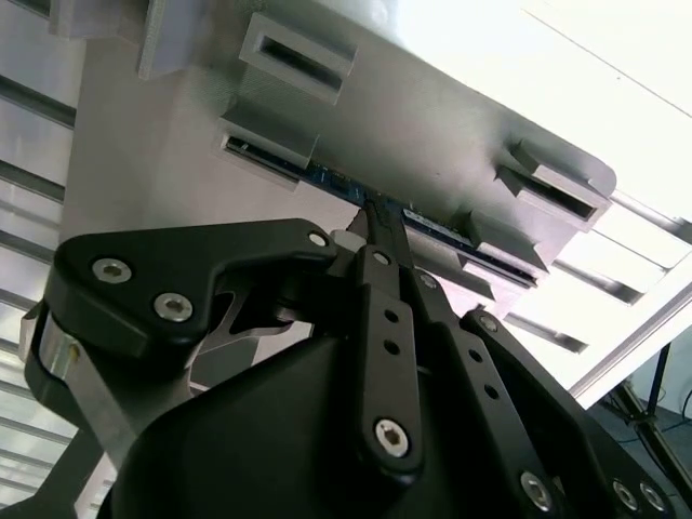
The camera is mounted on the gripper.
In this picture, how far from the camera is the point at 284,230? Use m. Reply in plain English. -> The point at 284,230 sits 0.115 m from the camera.
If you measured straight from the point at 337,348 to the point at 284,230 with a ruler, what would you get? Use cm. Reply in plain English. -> The direct distance between the point at 337,348 and the point at 284,230 works out to 4.0 cm.
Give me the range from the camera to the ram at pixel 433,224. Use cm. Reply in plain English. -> The range from the camera to the ram at pixel 433,224 is 17.7 cm.
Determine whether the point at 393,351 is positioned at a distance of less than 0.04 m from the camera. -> no
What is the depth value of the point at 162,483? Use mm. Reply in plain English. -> From the lens, the point at 162,483 is about 52 mm away.
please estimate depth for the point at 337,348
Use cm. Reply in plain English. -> The point at 337,348 has a depth from the camera of 8.9 cm.
